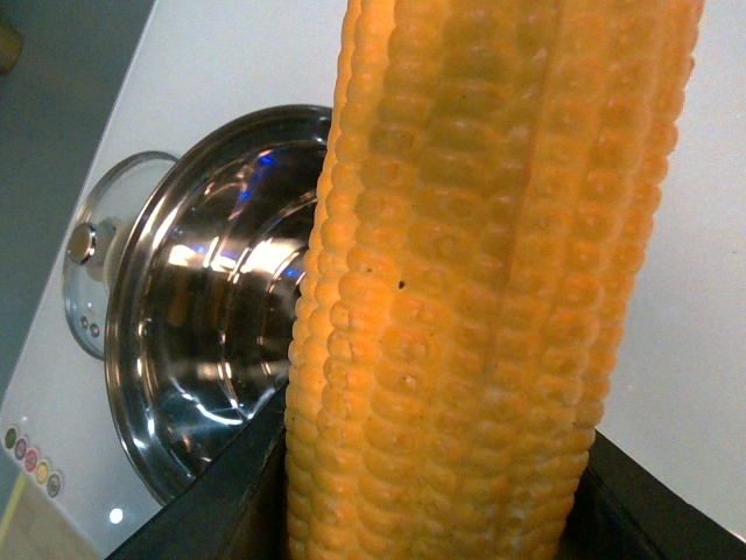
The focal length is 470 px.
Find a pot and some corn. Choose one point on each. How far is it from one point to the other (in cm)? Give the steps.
Pot: at (199, 314), depth ≈ 35.3 cm
Corn: at (467, 293), depth ≈ 5.9 cm
Difference in the image plane ≈ 14.6 cm
Depth difference = 35.3 - 5.9 = 29.4 cm
Distance = √(difference in the image plane² + depth difference²) = √(14.6² + 29.4²) = 32.8 cm
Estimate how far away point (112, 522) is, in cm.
48.3
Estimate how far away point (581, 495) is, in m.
0.069
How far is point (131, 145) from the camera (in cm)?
55.8
